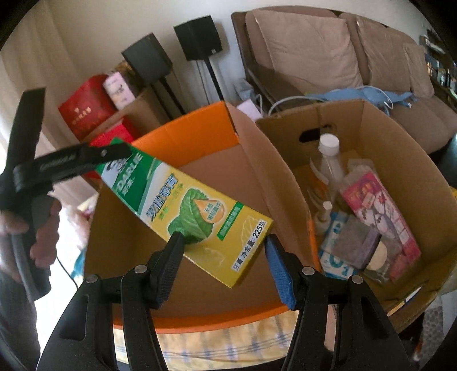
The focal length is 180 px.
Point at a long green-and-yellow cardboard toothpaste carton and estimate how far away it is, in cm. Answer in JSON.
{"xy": [222, 232], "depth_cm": 11.2}
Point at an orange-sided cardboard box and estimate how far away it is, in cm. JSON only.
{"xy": [213, 143], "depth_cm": 29.3}
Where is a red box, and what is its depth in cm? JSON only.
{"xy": [89, 107], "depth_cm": 47.4}
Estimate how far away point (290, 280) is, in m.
0.067
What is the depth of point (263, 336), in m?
0.144
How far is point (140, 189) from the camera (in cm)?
14.9
